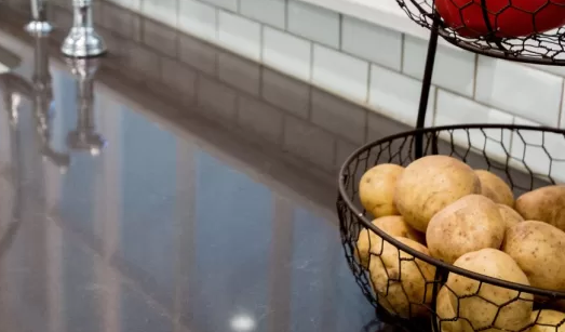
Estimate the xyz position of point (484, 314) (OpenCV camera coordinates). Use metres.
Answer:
(0.13, 0.10, 0.68)

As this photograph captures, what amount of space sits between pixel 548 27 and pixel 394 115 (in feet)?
1.98

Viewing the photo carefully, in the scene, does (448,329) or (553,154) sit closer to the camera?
(448,329)

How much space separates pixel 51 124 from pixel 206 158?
0.23m

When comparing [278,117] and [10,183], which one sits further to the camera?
[278,117]

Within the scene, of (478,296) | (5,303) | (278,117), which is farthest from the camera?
(278,117)

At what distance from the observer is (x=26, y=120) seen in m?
1.27

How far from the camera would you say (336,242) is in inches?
38.3

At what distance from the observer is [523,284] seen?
658 mm

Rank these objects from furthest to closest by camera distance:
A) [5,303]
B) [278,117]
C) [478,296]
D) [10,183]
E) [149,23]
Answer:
[149,23], [278,117], [10,183], [5,303], [478,296]

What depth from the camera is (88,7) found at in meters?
1.52

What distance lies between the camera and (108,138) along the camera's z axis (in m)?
1.21

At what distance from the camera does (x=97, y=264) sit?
0.91m

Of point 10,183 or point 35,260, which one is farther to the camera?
point 10,183

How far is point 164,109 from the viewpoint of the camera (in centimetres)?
132

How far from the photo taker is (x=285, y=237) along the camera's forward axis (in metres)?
0.98

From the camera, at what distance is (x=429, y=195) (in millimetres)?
755

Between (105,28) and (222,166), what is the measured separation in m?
0.63

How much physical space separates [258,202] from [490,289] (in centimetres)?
41

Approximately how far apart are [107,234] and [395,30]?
468mm

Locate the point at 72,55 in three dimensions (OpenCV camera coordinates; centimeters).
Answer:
(-33, -17, 152)

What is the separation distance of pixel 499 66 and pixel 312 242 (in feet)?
1.04

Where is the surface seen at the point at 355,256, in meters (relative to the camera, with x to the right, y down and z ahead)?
(0.06, 0.07, 0.80)
